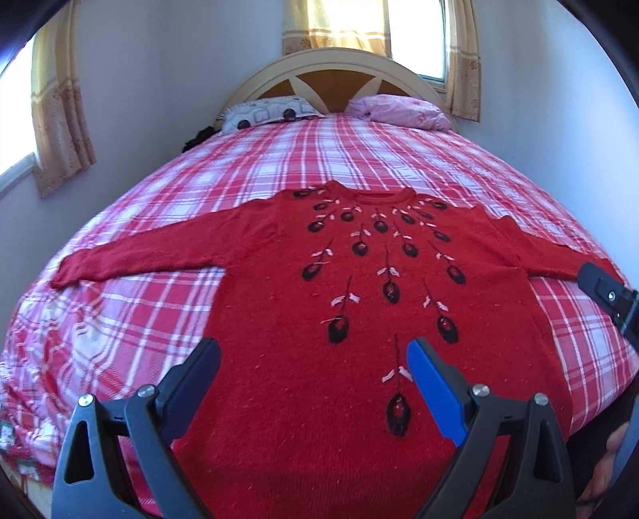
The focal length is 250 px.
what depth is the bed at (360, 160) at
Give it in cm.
The camera is 56 cm from the bed at (360, 160).
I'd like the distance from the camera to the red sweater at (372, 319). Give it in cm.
20 cm.
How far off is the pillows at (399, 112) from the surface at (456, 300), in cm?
My estimate is 125 cm.
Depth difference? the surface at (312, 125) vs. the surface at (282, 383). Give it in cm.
84 cm more distance.
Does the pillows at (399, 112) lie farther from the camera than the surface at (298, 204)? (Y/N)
Y
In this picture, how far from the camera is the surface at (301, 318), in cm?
The camera is 21 cm from the surface at (301, 318).
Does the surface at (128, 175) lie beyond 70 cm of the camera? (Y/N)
Y
